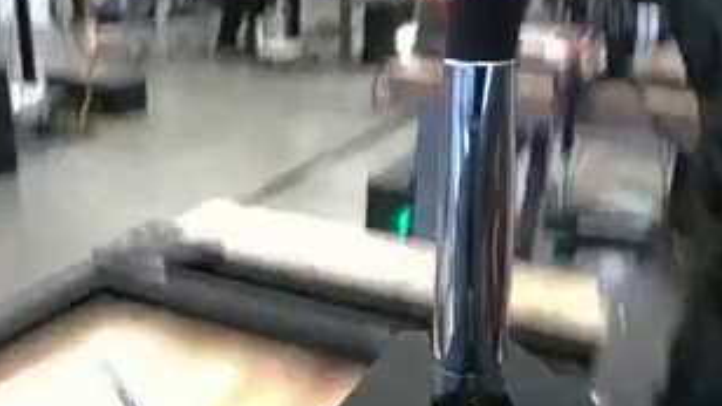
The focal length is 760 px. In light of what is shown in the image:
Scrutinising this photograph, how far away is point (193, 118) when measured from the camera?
13.343 feet

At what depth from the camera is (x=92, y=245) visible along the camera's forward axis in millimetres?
2538

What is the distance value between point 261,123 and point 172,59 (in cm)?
154.1

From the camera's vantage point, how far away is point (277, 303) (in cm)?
45.9

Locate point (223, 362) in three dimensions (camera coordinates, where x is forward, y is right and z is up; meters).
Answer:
(0.420, -0.076, -0.088)

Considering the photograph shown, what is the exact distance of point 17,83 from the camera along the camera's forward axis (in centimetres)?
369.9

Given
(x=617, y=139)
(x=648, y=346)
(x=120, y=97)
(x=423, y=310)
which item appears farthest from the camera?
(x=120, y=97)

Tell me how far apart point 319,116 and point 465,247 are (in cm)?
415.9

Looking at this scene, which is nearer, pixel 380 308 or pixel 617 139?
pixel 380 308

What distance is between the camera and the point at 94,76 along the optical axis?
3.942 m

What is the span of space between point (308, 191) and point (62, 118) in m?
1.486

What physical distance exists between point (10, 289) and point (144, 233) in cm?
190.2

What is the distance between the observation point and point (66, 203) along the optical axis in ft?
9.445

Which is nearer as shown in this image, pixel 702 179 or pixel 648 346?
pixel 702 179

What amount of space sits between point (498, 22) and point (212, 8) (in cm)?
514.8

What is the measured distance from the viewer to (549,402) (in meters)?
0.080

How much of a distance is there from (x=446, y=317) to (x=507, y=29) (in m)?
0.032

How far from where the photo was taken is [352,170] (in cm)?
328.8

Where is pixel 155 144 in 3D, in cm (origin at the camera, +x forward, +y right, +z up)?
(362.6, -96.0, 27.1)

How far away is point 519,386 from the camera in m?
0.084

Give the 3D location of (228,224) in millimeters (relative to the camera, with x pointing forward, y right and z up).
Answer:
(584, -100, -17)

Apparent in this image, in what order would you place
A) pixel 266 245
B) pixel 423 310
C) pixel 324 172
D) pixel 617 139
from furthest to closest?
pixel 324 172 > pixel 617 139 > pixel 266 245 > pixel 423 310

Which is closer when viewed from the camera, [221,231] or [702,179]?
[702,179]
